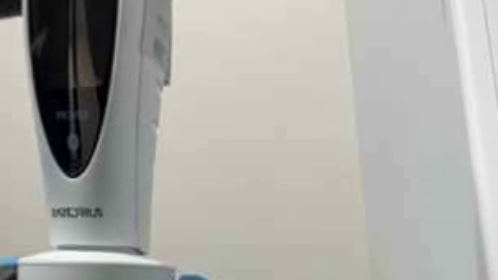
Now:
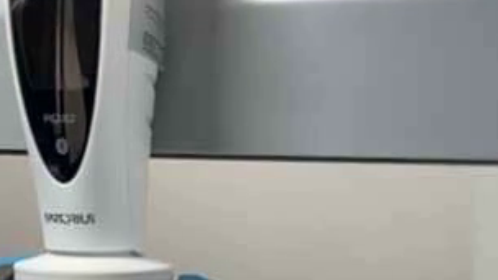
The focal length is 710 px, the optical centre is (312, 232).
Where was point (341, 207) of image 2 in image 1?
[244, 275]
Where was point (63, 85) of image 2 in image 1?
moved
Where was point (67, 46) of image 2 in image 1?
moved
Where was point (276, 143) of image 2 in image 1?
out of view
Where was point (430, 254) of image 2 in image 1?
out of view
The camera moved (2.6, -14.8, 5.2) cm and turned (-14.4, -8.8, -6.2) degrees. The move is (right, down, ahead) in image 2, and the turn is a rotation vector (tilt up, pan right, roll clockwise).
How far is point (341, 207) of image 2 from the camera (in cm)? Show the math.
Same point in image 1: (244, 275)
Lens distortion: small
With the camera's turn undone = (244, 275) rotated by (14.4, 8.8, 6.2) degrees = (359, 93)
Disparity in y = 93 - 207 = -114 px
Pixels from centre = 93 - 232 = -139 px
Depth = (focal length × move down - pixels from centre × move ahead) / disparity = (710 × (-14.8) - (-139) × 5.2) / (-114) = (-10508 - (-722.8)) / (-114) = -9785.2 / (-114) = 85.8 cm
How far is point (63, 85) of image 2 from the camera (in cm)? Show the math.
Same point in image 1: it moved, so can't triangulate
Depth ≈ 11.5 cm
